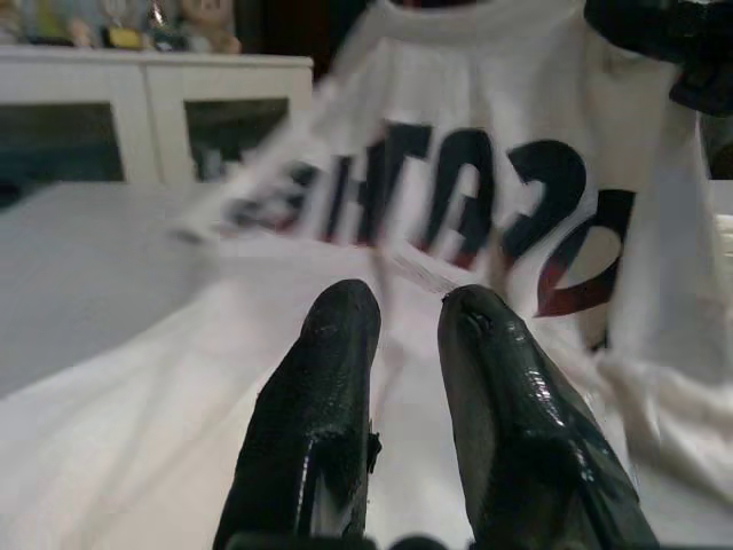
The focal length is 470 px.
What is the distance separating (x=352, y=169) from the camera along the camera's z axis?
1.454ft

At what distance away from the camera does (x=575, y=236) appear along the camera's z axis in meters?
0.31

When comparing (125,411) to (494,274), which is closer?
(125,411)

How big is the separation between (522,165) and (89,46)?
1.01 metres

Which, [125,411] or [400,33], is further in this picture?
[400,33]

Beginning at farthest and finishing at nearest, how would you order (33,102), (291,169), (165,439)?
(33,102) > (291,169) > (165,439)

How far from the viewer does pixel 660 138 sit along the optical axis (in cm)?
26.8

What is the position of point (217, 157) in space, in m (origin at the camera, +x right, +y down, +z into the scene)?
(-0.342, -0.269, 1.030)

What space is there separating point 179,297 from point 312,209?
159 mm

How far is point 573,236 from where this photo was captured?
12.41 inches

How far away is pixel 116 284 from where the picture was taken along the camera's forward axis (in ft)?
1.23

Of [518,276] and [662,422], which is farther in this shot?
[518,276]

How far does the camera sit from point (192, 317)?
0.32 metres

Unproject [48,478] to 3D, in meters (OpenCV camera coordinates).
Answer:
(-0.129, 0.080, 0.185)

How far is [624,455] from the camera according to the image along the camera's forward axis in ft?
0.69

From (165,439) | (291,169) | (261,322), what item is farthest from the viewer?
(291,169)

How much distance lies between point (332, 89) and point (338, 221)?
0.447 feet

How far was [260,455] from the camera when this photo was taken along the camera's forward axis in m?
0.06

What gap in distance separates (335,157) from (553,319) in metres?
0.26

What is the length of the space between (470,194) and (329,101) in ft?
0.63

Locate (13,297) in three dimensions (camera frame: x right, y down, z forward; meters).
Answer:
(-0.268, 0.014, 0.345)

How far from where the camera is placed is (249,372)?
25.7cm

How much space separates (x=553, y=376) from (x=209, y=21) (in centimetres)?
124.9
